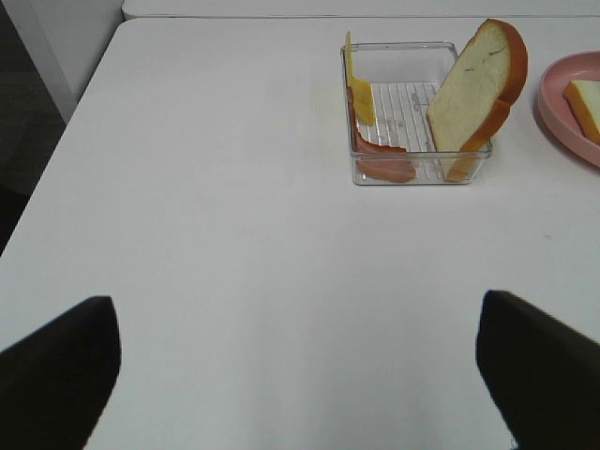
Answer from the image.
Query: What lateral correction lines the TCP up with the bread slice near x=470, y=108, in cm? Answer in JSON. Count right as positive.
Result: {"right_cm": 16.8}
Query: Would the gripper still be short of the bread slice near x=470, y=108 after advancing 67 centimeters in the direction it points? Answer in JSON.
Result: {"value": false}
